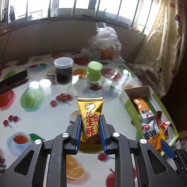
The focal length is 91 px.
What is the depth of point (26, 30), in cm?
31.8
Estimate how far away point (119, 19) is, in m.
0.45
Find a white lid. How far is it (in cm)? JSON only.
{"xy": [63, 61], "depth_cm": 29.5}
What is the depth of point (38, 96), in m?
0.26
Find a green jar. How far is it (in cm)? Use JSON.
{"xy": [94, 72], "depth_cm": 29.4}
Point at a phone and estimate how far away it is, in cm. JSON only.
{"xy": [12, 82], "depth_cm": 25.9}
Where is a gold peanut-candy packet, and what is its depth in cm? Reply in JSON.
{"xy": [90, 113], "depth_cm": 11.4}
